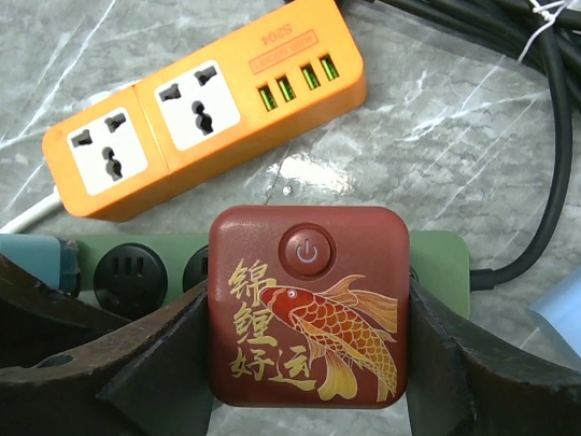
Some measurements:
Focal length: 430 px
Q: If the green power strip at (x=440, y=261) is dragged toward the orange power strip at (x=285, y=74), which side of the green power strip at (x=440, y=261) leads, left or right?
A: right
B: left
A: B
Q: Sweeping your eyes left to right across the picture, which one do you see second, the green power strip at (x=440, y=261) or the orange power strip at (x=285, y=74)?
A: the orange power strip
B: the green power strip
A: B
